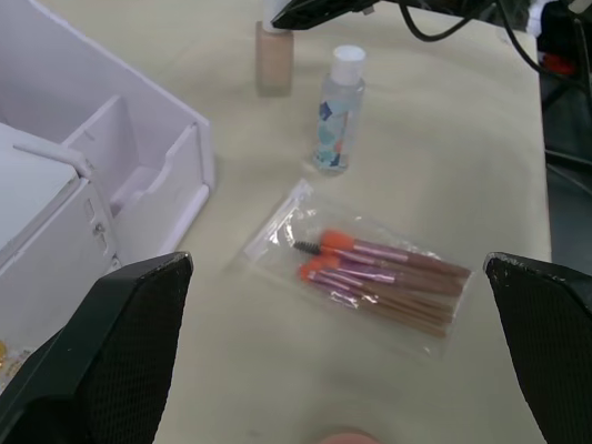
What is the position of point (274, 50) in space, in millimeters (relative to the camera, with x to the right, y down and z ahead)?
(-20, -158, 407)

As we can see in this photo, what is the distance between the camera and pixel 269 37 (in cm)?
39.5

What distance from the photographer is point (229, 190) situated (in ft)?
1.201

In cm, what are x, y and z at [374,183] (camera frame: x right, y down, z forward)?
(6.8, -3.3, 38.2)

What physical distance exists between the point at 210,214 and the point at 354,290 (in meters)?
0.129

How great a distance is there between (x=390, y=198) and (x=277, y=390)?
189mm

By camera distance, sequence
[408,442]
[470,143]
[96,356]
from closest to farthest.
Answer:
1. [96,356]
2. [408,442]
3. [470,143]

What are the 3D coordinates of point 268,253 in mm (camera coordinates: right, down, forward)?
(-21, 23, 323)

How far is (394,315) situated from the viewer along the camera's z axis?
0.946 feet

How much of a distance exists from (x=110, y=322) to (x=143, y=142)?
28.3 centimetres

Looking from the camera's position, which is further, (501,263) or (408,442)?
(408,442)

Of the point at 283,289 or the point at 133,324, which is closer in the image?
the point at 133,324

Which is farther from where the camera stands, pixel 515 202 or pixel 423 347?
pixel 515 202

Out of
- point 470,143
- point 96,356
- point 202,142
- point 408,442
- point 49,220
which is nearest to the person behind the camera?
point 96,356

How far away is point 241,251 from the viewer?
1.062ft

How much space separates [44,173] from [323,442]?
0.187m

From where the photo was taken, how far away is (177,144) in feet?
0.935

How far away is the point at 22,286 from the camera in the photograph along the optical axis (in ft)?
0.549

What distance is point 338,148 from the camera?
14.07 inches

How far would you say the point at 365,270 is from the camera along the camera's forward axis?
1.014ft

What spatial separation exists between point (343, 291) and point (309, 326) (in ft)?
0.117

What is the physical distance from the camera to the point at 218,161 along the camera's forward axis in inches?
15.36

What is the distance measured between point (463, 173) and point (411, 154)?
50 mm
